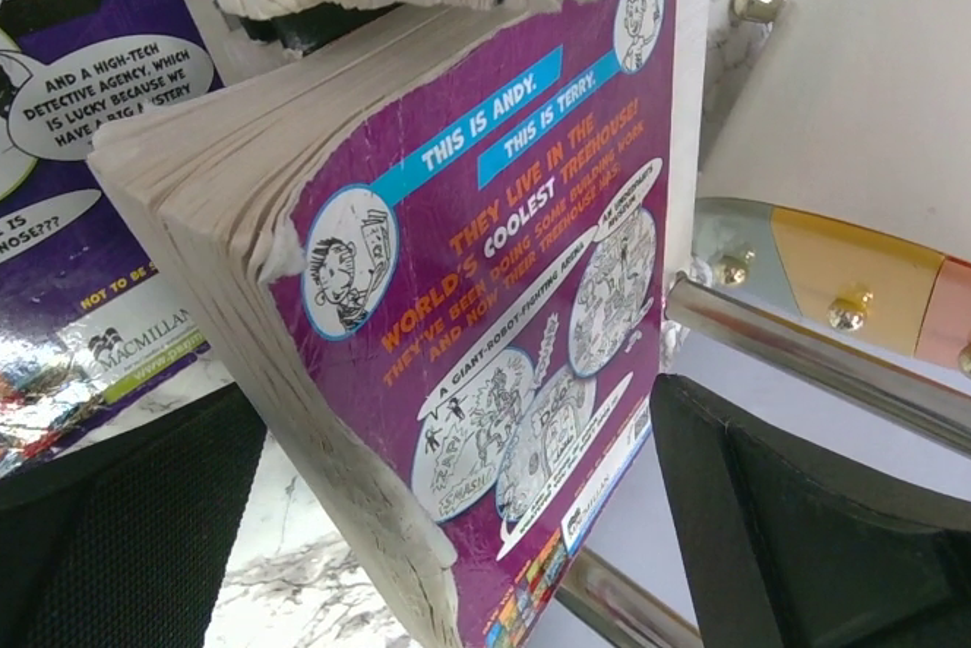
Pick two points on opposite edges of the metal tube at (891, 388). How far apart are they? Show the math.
Actual size ≈ 2.3 cm
Endpoints: (880, 414), (901, 369)
Apparent size = √((901 - 880)² + (414 - 369)²) = 50 px
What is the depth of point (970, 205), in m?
0.291
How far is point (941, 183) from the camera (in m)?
0.298
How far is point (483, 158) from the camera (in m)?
0.115
